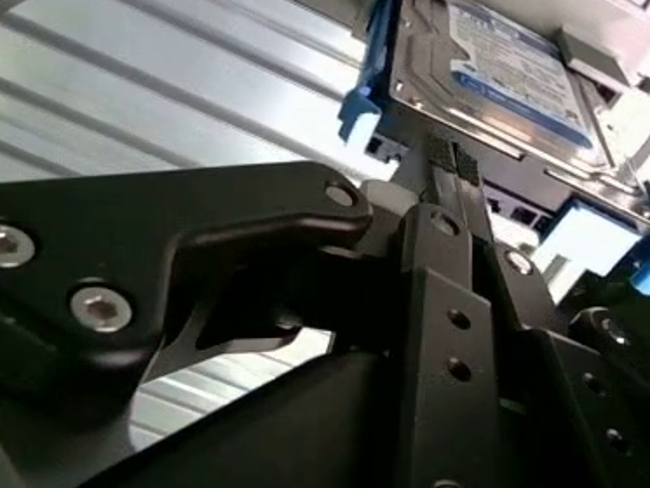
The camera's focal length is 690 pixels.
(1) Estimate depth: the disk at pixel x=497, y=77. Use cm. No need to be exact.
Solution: That's 25cm.
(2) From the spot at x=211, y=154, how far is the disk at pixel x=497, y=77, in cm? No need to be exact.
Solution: Just about 20cm.
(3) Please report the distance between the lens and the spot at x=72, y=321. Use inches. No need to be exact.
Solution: It's about 3in away.
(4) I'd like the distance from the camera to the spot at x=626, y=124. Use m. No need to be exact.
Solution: That's 0.36m.
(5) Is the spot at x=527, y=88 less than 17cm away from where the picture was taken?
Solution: no
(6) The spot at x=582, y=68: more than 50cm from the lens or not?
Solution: no
